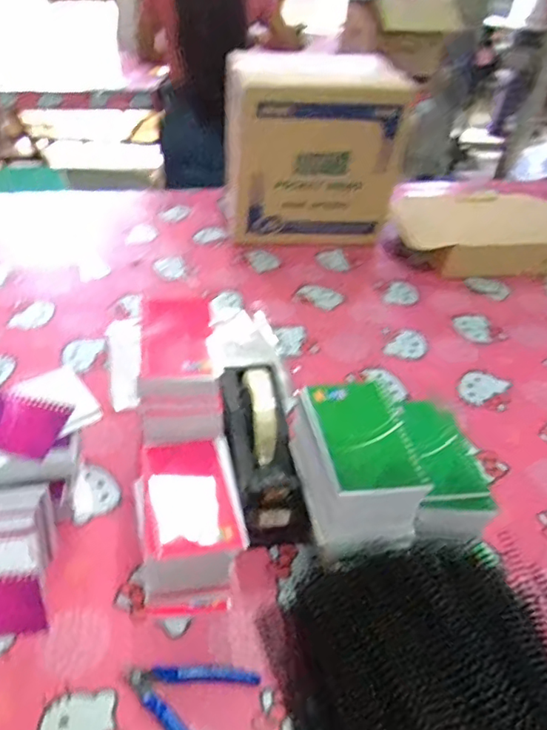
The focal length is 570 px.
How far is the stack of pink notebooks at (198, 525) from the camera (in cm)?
58.0
